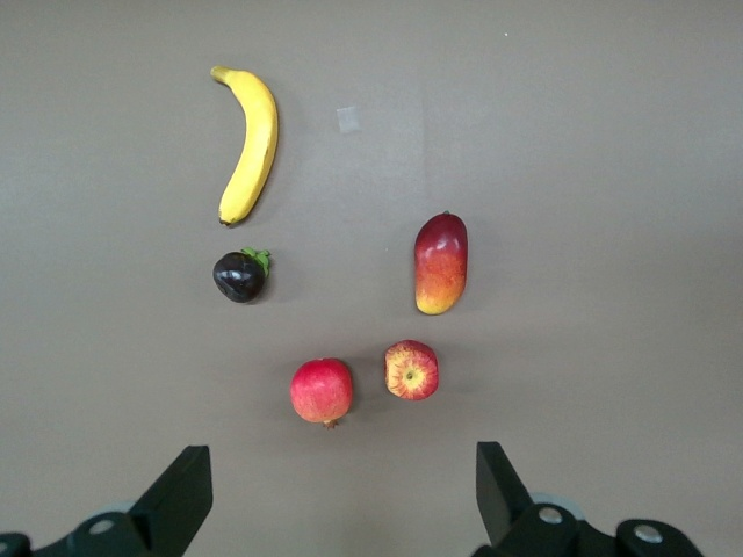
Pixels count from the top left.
### If you number the objects in this photo along a horizontal line so that the apple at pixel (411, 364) gets a smaller number than the banana, do you start counting from the left or right?
Right

### Does nudging the banana on its left side, as the camera sees it, move it closer or farther, relative to the apple?
Closer

